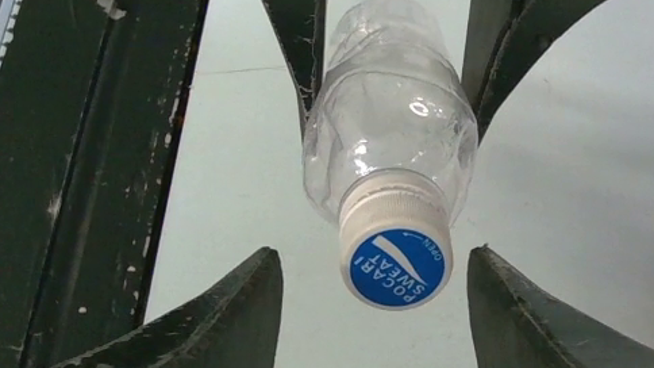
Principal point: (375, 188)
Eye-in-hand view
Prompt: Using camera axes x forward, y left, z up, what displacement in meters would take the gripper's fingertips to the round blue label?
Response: (-0.002, -0.007, 0.000)

